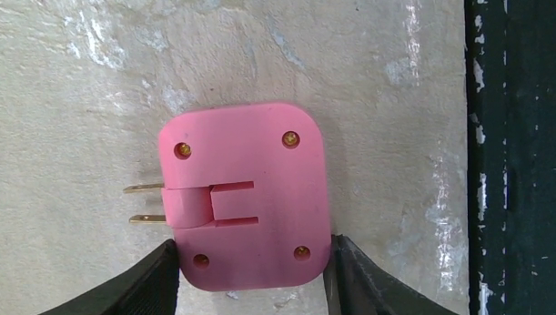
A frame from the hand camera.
Could you work out the distance between the point at 77,56 and the point at 499,296 (centimetres)?
=> About 18.6 centimeters, straight-line.
Need depth of the point at 495,123 from the camera. (Unit: centimetres)
=> It's about 13.9 centimeters away.
Need depth of the point at 499,296 from the camera. (Unit: centimetres)
=> 15.3 centimeters, roughly.
Is the point at 349,135 less than 6.6 centimeters from the camera? (yes/no)
=> No
i need the depth for the point at 420,158
(Unit: centimetres)
=> The camera is 14.5 centimeters from the point at 420,158.
what is distance between the point at 420,158 and the point at 488,119
(Unit: centimetres)
=> I'd say 2.7 centimeters.
How far off is the point at 77,56 from whoever took this picture (centimetres)?
=> I'd estimate 14.2 centimeters.
Tell me how far into the scene the point at 387,37 sits, measured from the camera. (Unit: centimetres)
=> About 13.7 centimeters.
